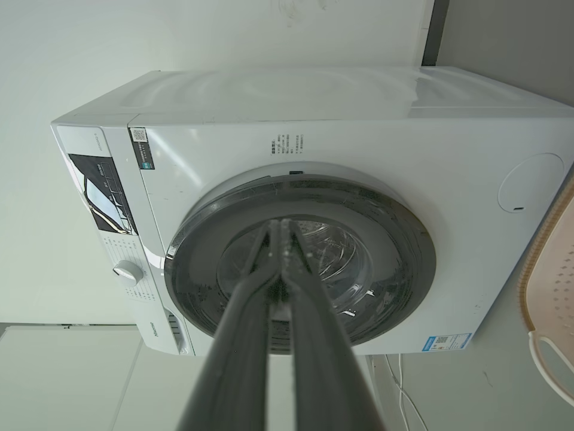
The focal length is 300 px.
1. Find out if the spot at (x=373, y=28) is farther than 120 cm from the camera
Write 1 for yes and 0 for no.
0
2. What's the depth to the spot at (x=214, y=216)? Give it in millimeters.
445 mm.
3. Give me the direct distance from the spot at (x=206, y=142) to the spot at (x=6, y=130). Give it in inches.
45.1 in.
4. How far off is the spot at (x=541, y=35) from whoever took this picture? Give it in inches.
21.9 in.
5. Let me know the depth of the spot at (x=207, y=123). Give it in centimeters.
42.1 cm.
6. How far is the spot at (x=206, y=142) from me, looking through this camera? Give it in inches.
17.1 in.
